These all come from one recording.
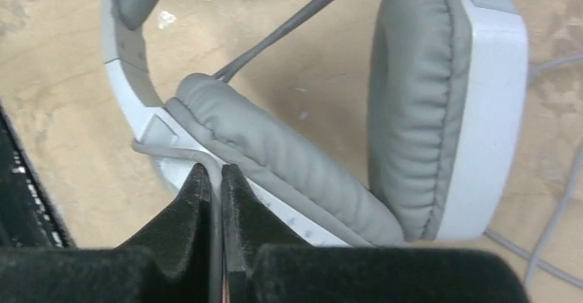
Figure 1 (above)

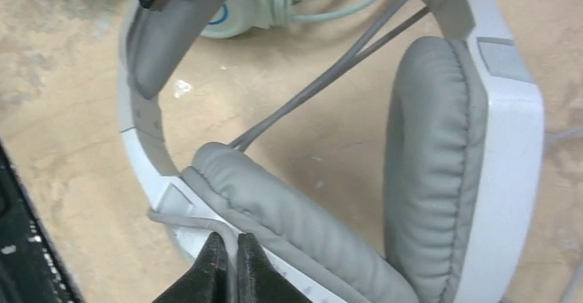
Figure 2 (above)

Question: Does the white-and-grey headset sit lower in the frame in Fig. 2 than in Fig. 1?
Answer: Yes

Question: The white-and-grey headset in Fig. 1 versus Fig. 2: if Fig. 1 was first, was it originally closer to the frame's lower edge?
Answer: No

